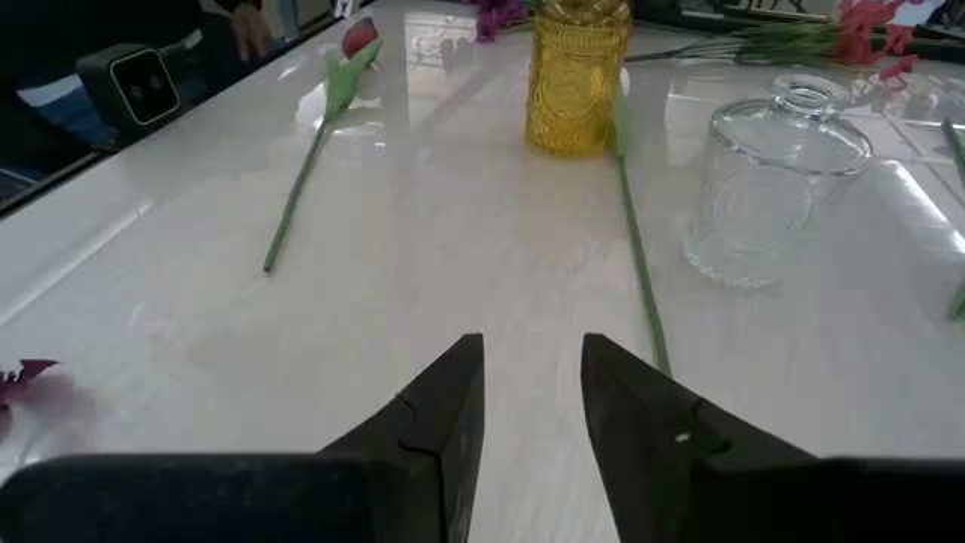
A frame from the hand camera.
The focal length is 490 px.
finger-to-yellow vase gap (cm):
26.6
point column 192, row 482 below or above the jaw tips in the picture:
below
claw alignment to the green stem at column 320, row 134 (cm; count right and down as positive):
-13.1, -2.6
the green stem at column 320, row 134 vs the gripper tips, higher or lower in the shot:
higher
